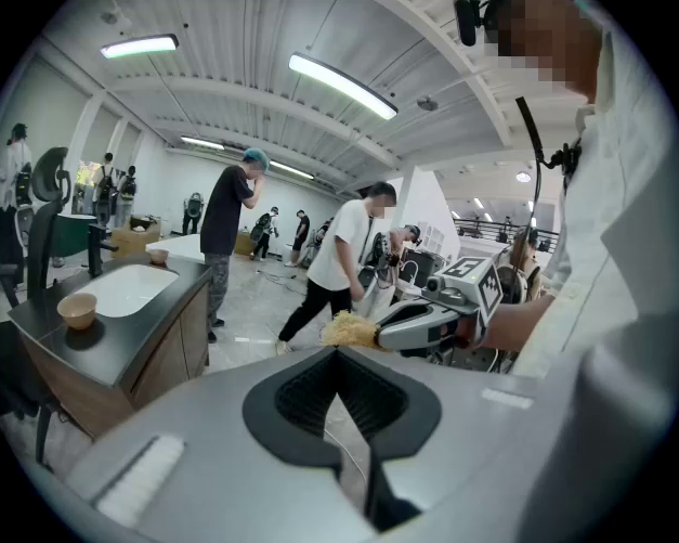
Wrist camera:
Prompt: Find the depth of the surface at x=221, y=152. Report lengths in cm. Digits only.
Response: 307

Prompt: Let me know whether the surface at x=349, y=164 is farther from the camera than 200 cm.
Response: Yes.

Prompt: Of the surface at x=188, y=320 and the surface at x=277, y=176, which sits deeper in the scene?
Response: surface at x=277, y=176

